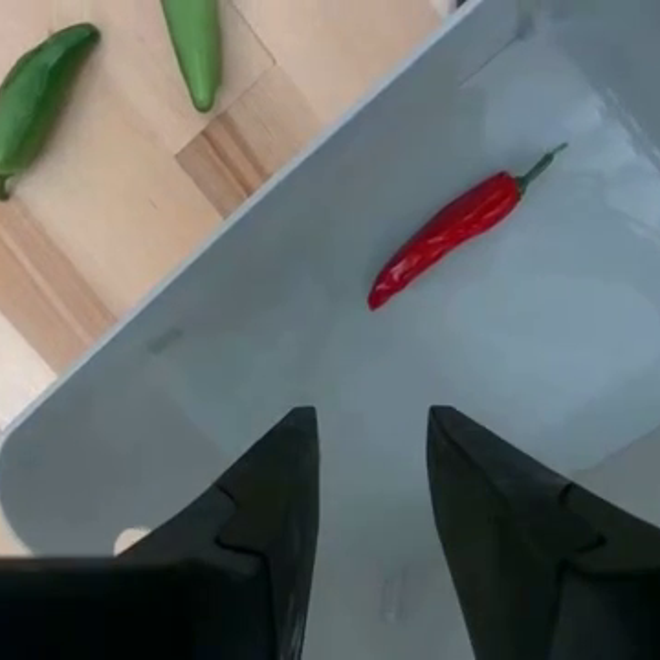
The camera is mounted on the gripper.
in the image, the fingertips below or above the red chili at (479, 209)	below
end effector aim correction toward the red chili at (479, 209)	0.035 metres to the right; 0.030 metres up
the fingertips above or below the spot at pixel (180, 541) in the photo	above
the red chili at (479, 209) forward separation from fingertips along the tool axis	0.073 metres
